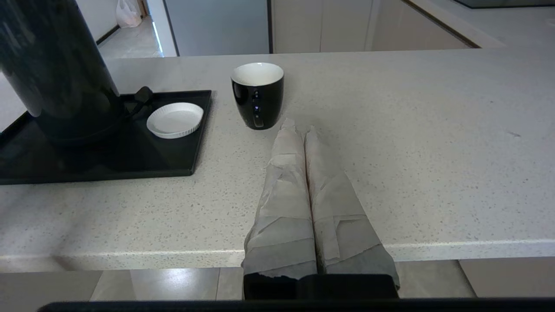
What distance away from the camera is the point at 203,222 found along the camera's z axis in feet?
1.19

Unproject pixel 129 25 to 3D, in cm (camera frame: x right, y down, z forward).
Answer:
(-194.5, -171.4, 354.9)

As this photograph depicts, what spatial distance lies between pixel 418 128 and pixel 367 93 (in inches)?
5.45

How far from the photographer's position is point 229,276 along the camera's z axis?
1052mm

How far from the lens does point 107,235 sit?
1.148ft

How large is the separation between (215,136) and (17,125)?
36.8 centimetres

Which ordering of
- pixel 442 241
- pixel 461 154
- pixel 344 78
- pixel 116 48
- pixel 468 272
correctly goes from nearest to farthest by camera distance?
pixel 442 241
pixel 461 154
pixel 344 78
pixel 468 272
pixel 116 48

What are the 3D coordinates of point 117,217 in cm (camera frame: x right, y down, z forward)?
(-21.8, 8.1, 36.8)

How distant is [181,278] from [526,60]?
1.28 meters

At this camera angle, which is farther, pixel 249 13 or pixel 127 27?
pixel 127 27

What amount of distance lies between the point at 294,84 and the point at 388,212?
1.174ft

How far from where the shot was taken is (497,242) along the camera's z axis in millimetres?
344

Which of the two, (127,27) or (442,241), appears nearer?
(442,241)

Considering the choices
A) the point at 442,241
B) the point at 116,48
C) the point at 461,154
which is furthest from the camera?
the point at 116,48

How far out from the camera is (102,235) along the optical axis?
350 millimetres

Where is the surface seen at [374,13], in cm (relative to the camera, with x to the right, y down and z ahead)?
(57.9, -88.2, 168.0)

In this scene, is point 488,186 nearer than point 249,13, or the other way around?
point 488,186

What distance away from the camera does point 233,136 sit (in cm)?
47.6

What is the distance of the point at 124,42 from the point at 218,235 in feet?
11.63

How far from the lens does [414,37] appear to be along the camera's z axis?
1.28 metres

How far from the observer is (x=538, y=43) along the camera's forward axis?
767 millimetres

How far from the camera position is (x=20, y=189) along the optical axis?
15.86 inches

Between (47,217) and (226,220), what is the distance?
0.796 ft
